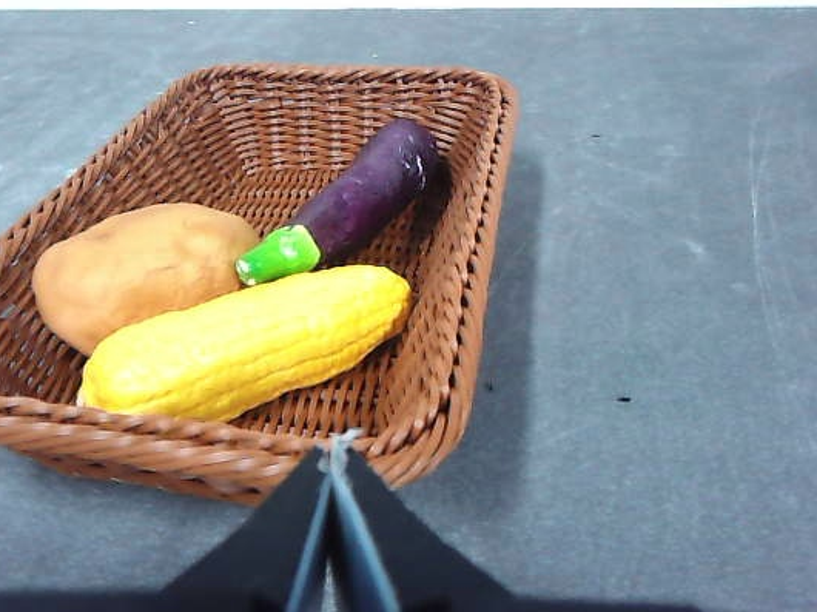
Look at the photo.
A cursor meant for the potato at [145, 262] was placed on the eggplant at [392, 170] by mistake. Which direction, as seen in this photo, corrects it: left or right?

Left

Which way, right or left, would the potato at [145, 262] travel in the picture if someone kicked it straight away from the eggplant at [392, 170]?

Left

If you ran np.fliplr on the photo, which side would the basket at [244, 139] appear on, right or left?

Right

